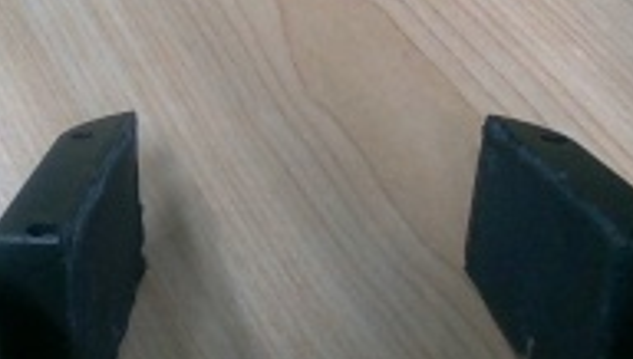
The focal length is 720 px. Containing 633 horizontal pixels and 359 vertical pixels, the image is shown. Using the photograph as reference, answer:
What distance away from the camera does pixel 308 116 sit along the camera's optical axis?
0.12 metres

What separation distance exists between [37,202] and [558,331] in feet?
0.18

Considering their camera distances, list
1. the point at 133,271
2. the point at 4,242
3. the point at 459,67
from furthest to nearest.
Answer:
the point at 459,67, the point at 133,271, the point at 4,242

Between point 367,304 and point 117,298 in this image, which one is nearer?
point 117,298

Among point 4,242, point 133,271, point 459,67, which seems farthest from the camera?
point 459,67

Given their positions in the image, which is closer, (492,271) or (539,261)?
(539,261)

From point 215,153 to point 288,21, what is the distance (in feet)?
0.10

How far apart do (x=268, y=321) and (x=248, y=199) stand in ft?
0.06

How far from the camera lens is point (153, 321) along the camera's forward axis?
103 mm

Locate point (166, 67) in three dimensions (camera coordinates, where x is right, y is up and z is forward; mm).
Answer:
(-26, 20, 123)

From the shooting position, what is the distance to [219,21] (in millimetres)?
129

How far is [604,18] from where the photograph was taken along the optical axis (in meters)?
0.14

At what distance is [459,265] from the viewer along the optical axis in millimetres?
111

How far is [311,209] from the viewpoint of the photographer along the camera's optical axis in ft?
0.37

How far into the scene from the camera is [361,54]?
0.420ft

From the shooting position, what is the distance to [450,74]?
0.13 meters

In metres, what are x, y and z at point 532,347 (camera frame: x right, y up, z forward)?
(0.023, -0.018, 0.083)

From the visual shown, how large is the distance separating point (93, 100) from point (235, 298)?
0.04m

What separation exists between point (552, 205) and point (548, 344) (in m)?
0.01

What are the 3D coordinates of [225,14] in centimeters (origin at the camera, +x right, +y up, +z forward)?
(-1.7, 3.0, 12.9)

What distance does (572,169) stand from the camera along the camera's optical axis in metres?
0.08

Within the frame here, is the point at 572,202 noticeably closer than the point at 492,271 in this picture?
Yes

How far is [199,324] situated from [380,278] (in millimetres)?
28
